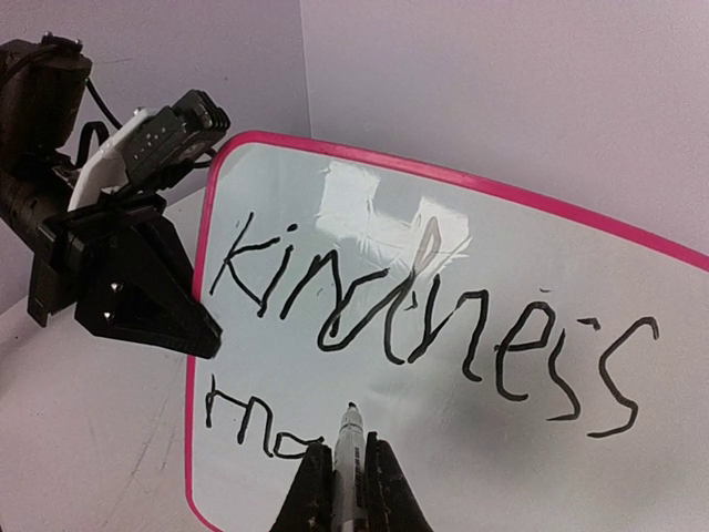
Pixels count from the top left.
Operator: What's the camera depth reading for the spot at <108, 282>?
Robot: 6.9 inches
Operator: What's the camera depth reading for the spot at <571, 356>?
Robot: 5.2 inches
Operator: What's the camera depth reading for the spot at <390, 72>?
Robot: 21.1 inches
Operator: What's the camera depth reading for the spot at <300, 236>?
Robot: 6.6 inches
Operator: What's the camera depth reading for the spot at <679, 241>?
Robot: 13.2 inches
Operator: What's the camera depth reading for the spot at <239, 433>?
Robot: 7.9 inches
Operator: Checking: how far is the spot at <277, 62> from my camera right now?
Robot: 24.1 inches
